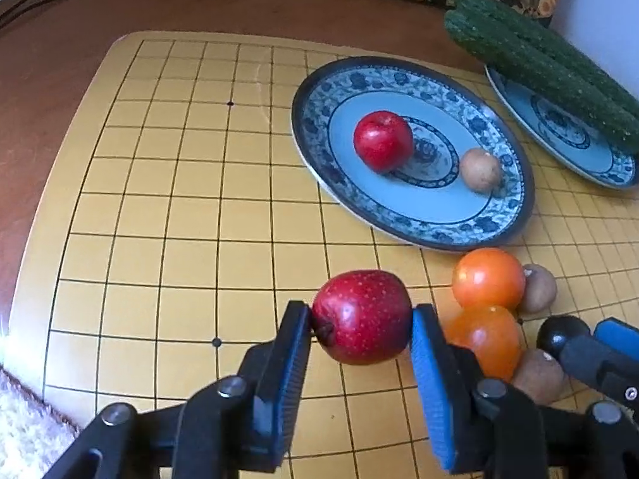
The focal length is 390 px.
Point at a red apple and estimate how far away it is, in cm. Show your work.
Pixel: (364, 308)
Opposite edges: (314, 322), (412, 311)
Size in the image = sqrt((412 - 314)^2 + (322 - 311)^2) = 99 px
True size ≈ 3.0 cm
Depth = focal length * true size / size in the image = 390 * 3.0 / 99 = 11.8 cm
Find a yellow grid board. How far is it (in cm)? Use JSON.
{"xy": [181, 219], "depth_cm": 15.7}
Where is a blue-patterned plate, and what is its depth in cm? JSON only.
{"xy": [423, 202], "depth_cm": 19.7}
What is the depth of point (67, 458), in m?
0.048
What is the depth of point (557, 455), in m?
0.062
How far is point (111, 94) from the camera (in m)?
0.186
